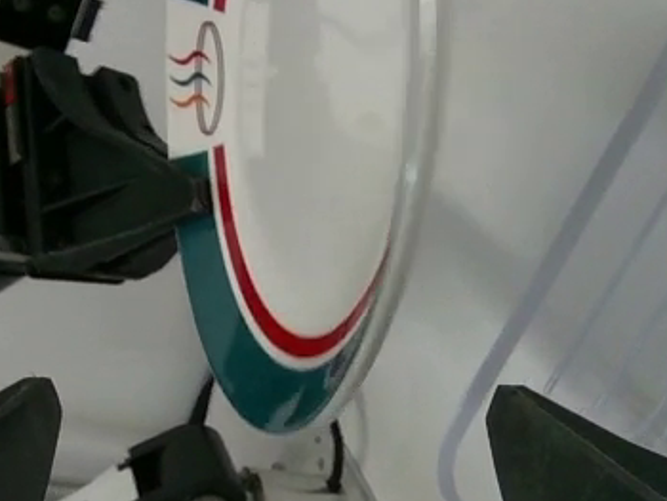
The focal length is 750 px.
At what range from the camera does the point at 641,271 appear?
0.404 metres

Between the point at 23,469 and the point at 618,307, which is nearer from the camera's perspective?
the point at 23,469

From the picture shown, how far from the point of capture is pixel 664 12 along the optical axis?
0.436 m

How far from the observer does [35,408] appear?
0.433ft

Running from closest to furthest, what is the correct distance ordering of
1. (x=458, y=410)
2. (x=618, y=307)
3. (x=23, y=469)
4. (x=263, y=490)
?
(x=23, y=469) < (x=618, y=307) < (x=458, y=410) < (x=263, y=490)

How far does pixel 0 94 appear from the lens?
0.330 meters

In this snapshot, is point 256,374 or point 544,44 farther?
point 544,44

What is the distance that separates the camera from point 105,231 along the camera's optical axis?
0.303 metres

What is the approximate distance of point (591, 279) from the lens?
42.9 centimetres

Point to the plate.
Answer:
[307, 79]

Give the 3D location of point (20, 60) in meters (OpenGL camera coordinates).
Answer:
(-0.140, 0.085, -0.329)

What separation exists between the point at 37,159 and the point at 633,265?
12.00 inches

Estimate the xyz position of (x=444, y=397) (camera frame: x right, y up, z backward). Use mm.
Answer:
(76, -101, -514)

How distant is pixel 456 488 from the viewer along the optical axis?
48.1 centimetres

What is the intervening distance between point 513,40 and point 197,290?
0.365m

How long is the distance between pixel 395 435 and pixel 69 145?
13.14 inches

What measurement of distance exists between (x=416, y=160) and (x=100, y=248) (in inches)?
8.06

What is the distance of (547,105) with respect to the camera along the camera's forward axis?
498 millimetres
